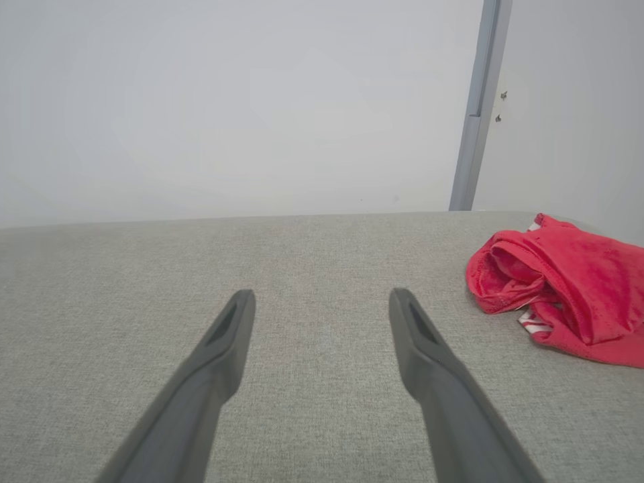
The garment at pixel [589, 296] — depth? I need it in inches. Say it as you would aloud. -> nine inches
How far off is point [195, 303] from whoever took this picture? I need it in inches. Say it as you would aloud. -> eleven inches
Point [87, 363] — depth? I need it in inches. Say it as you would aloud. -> nine inches
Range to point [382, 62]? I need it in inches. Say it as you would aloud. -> twenty-one inches
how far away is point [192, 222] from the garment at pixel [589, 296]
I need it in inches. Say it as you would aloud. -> seventeen inches
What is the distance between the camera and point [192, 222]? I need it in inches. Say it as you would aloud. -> eighteen inches
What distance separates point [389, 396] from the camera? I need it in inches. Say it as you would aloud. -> eight inches
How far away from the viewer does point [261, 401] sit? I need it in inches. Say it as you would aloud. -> eight inches
